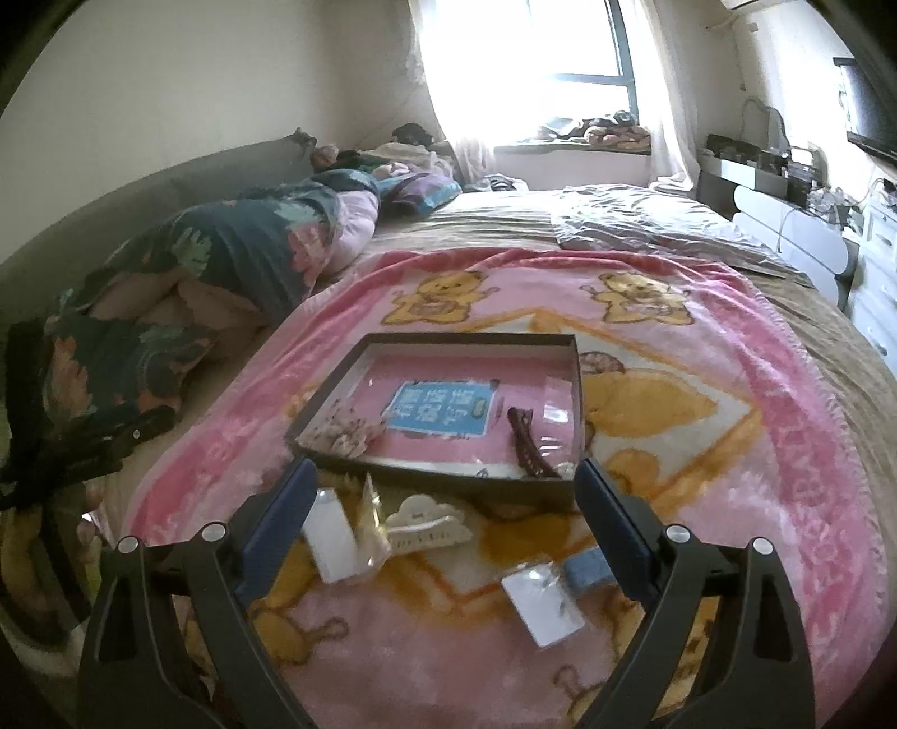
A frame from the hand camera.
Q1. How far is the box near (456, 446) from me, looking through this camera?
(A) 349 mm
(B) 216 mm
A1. A

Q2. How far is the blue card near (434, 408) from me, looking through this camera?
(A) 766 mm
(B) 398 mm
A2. B

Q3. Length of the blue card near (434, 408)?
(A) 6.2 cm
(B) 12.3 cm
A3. B

